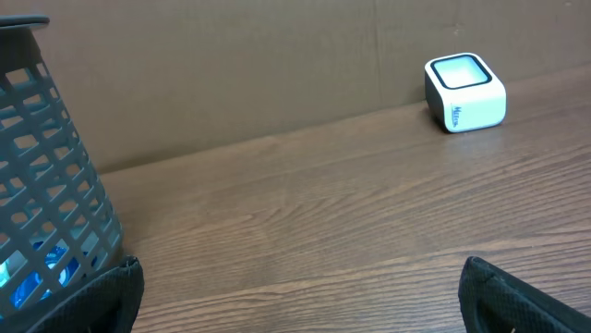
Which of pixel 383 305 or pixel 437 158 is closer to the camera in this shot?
pixel 383 305

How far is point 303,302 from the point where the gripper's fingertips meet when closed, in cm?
20.5

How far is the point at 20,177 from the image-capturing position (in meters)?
0.253

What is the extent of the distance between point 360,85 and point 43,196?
0.519 m

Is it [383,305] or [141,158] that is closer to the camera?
[383,305]

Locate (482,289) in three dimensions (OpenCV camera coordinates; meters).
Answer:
(0.048, 0.032, 0.077)

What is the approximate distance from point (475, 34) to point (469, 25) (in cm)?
2.1

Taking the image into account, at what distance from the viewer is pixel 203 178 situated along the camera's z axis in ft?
1.763

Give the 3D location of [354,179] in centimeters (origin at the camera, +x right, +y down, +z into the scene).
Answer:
(8.1, 1.7, 42.6)

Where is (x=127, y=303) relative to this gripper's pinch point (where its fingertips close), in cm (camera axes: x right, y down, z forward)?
(-4.8, 0.6, -0.9)

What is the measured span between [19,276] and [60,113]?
0.156 meters

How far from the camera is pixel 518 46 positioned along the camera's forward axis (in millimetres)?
563

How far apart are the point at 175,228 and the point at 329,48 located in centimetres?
41.1

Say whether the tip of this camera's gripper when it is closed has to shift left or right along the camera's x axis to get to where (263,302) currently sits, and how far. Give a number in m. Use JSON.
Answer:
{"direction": "left", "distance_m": 0.031}

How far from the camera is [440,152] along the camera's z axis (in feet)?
1.432

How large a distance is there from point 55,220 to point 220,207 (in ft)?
0.654

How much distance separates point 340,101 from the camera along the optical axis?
610 mm

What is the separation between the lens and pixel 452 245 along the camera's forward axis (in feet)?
0.962

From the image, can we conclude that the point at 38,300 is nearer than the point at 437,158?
Yes

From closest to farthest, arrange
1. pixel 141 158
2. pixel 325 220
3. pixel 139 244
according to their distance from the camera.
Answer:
pixel 325 220 < pixel 139 244 < pixel 141 158

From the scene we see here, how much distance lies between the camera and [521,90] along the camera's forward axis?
21.64 inches

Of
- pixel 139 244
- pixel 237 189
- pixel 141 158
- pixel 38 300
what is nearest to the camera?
pixel 38 300

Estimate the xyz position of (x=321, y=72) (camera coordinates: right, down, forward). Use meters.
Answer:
(0.048, -0.185, 0.584)

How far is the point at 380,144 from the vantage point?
494mm

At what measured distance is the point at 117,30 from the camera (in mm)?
545

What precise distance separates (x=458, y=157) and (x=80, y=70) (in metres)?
0.690

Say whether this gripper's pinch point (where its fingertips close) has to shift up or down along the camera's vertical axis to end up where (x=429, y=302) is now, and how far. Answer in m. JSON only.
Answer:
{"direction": "down", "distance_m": 0.079}
